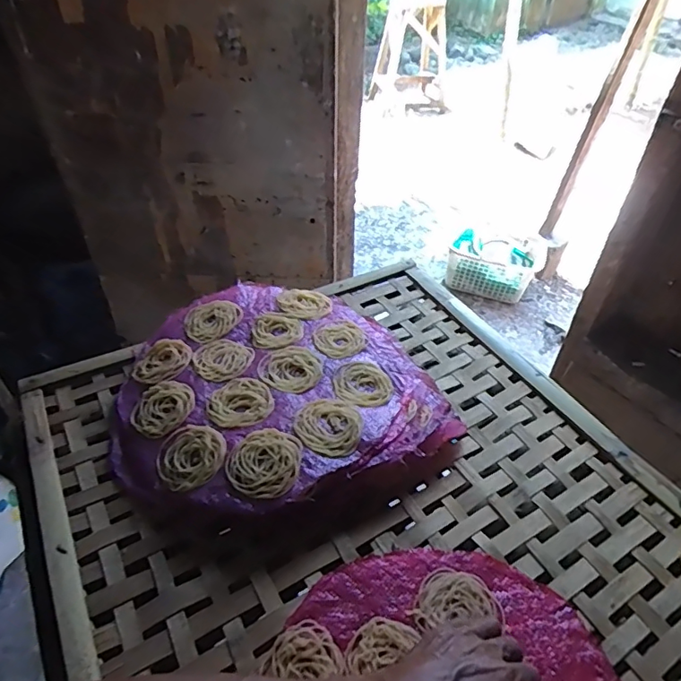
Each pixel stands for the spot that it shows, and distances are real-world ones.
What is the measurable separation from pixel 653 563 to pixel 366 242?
2.17 m

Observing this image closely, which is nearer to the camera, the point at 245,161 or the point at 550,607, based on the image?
the point at 550,607

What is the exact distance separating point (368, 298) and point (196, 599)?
1.617ft

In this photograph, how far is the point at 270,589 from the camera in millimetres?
487

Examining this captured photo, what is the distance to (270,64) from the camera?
1.12 metres

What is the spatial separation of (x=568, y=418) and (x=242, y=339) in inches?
16.80

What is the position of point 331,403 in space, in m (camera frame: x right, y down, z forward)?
(-0.010, 0.072, 0.589)

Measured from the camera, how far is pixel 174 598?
0.47 m

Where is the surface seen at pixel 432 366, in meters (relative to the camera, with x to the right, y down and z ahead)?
(0.127, 0.037, 0.716)

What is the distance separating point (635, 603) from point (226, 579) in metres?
0.39

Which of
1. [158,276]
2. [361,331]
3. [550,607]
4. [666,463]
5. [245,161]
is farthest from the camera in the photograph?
[158,276]

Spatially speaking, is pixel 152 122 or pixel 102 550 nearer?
pixel 102 550

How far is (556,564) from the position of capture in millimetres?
516

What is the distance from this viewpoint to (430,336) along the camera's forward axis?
0.76 meters

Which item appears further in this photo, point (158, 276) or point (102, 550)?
point (158, 276)

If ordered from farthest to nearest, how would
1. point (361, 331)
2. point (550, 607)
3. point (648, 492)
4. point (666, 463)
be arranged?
point (666, 463), point (361, 331), point (648, 492), point (550, 607)

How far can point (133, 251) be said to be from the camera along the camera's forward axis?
56.61 inches

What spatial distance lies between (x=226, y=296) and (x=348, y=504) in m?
0.35

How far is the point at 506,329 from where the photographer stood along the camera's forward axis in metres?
2.17

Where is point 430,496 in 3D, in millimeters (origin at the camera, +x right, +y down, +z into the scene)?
(99, 172, 569)

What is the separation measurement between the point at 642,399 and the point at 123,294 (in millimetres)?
1340

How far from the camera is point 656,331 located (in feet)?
2.89

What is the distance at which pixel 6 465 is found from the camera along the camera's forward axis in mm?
1401
